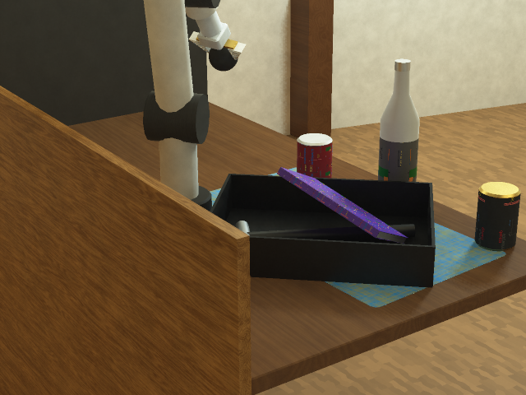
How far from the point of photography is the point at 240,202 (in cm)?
195.7

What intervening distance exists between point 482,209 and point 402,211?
19.8 centimetres

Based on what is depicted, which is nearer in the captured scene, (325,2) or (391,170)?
(391,170)

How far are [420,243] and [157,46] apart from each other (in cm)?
60.2

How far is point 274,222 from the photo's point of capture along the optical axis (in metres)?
1.895

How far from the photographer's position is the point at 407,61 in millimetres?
1857

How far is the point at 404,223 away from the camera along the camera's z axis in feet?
6.193

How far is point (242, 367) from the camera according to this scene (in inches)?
53.33

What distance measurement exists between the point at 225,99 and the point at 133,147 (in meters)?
2.019

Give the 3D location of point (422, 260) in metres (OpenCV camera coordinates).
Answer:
(0.266, 0.105, 1.626)

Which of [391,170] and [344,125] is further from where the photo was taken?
[344,125]

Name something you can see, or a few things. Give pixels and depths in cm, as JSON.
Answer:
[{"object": "book", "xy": [343, 206], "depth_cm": 171.2}, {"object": "ball", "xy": [221, 59], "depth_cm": 216.3}]

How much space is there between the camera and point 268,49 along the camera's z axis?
14.147 ft

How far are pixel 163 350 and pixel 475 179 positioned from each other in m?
2.623

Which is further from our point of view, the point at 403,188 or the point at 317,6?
the point at 317,6

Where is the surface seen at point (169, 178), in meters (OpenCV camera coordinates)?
(-0.182, -0.036, 1.901)

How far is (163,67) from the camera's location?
1792 mm

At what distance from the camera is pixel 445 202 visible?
3721mm
